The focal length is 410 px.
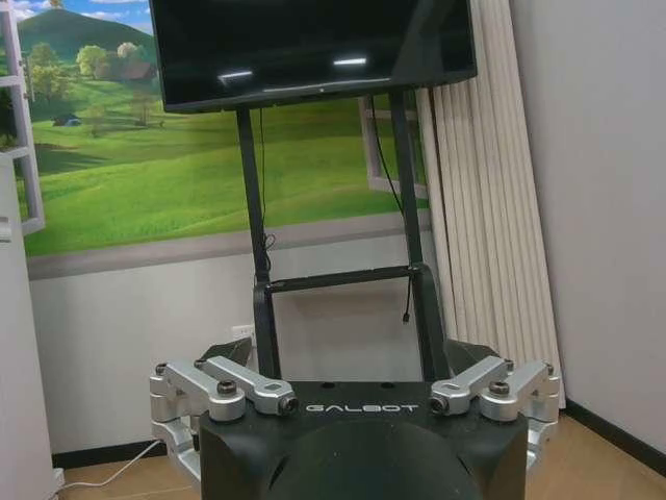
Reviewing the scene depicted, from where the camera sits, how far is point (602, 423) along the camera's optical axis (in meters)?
1.238

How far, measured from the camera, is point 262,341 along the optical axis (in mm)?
1211

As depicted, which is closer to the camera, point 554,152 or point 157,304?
point 554,152

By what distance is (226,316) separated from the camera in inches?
58.13

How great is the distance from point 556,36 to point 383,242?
0.837 m

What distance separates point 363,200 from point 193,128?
0.666m

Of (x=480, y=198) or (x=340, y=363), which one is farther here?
(x=340, y=363)

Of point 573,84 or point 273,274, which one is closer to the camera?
point 573,84

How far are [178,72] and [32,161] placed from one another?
66.8 cm

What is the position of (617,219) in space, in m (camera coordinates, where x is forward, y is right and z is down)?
(1.086, 0.786, -0.092)

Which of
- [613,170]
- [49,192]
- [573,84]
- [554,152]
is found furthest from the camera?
[49,192]

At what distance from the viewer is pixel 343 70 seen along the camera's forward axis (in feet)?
4.028

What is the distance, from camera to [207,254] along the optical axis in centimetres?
146.7

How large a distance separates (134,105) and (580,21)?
143.6 centimetres

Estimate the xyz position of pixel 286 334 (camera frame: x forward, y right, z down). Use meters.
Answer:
(1.490, -0.148, 0.299)

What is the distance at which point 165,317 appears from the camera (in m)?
1.465

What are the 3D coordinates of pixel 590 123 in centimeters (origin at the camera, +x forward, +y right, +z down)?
(113.6, 74.6, -36.7)

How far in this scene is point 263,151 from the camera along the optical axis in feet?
4.806

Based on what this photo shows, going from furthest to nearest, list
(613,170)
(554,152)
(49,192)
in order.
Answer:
(49,192)
(554,152)
(613,170)

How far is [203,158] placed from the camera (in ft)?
4.783

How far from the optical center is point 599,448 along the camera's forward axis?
1185 millimetres

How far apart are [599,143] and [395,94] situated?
615 mm

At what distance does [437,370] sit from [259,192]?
0.793 metres
